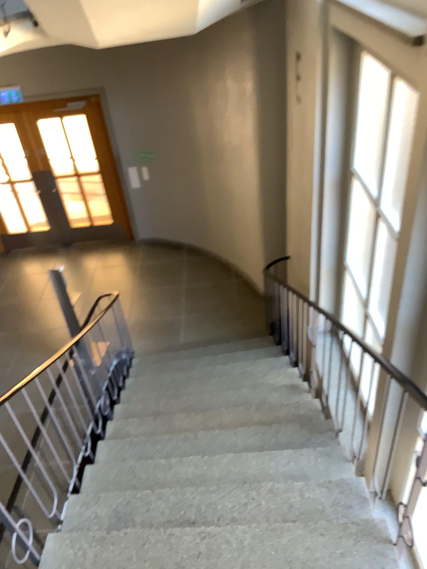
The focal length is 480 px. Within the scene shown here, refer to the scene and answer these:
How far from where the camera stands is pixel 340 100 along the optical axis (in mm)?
3357

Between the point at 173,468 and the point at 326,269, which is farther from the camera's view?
the point at 326,269

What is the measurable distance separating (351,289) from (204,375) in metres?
1.55

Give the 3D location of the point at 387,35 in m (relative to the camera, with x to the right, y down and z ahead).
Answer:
(0.79, -1.10, 2.17)

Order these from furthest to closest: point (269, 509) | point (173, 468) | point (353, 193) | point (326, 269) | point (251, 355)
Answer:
point (251, 355) > point (326, 269) > point (353, 193) > point (173, 468) > point (269, 509)

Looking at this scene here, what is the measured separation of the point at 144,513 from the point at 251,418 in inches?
48.5

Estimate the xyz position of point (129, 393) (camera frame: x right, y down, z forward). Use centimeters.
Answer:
(-74, 101, 422)

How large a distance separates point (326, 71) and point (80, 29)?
177 cm

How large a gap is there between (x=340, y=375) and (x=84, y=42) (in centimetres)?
317

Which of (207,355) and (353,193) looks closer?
(353,193)

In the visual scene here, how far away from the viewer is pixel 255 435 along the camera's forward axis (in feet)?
10.6

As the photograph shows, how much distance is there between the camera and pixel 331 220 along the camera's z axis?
12.8 feet

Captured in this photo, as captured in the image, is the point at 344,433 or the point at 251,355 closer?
the point at 344,433

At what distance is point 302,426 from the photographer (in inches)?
129

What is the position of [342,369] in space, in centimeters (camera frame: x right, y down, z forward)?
(82, 57, 302)

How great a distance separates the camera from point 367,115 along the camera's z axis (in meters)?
3.42

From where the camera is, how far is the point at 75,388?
10.2 ft

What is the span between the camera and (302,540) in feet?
7.12

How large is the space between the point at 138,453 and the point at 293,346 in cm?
182

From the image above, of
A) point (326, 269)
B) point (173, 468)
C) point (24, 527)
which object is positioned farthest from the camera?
point (326, 269)

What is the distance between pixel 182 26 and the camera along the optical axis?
147 inches

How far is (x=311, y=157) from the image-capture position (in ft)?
12.2

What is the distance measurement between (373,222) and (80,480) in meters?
2.84
